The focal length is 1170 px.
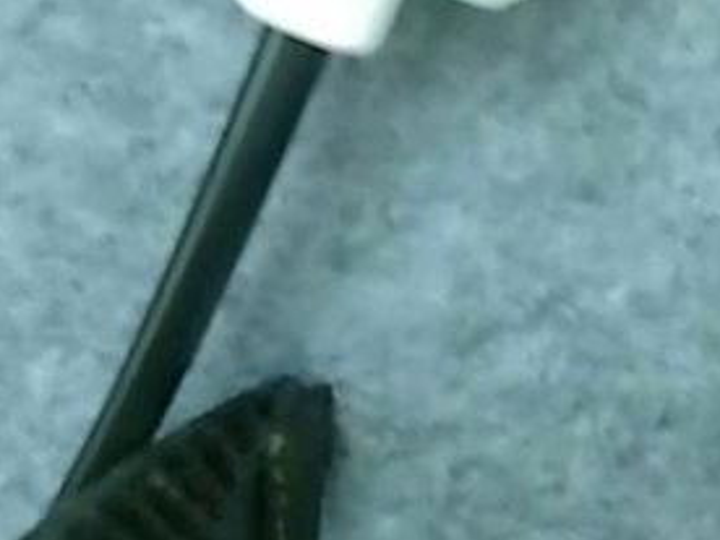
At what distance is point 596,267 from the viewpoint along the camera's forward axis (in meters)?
0.14

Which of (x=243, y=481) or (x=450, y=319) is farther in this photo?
(x=450, y=319)

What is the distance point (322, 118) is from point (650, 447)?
5.9 cm

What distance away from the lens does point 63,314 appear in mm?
153

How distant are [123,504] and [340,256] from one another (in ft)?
0.16

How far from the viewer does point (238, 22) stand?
0.448ft

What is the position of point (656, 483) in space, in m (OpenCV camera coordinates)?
(0.038, 0.027, 0.153)

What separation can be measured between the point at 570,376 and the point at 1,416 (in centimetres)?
7.5

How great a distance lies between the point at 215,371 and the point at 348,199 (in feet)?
0.10

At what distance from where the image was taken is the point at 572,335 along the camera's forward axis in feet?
0.48

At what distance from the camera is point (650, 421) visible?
0.492ft

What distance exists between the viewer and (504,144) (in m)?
0.14

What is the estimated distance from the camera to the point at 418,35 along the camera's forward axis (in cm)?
13.4

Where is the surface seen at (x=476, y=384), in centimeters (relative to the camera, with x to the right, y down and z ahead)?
(1.5, 1.5, 15.0)

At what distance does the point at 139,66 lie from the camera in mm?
140

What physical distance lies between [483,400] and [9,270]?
0.06m

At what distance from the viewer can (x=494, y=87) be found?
0.14m

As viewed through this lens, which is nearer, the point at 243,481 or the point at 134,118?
the point at 243,481

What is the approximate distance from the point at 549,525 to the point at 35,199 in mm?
79

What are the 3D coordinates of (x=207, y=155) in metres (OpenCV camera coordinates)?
(-0.019, -0.014, 0.143)
